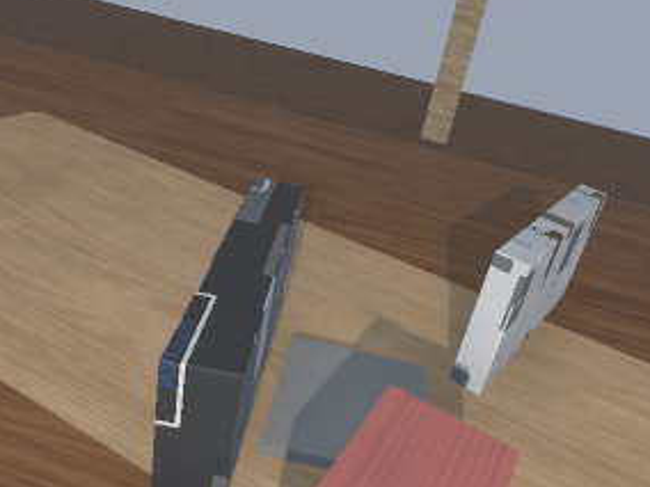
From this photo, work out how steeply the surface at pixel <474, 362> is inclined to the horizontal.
89°
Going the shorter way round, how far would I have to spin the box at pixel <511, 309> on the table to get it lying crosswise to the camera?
51°
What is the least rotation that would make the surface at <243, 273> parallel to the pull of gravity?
90°
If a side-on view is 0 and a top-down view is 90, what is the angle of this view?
30°
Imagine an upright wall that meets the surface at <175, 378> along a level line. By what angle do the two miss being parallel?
0°
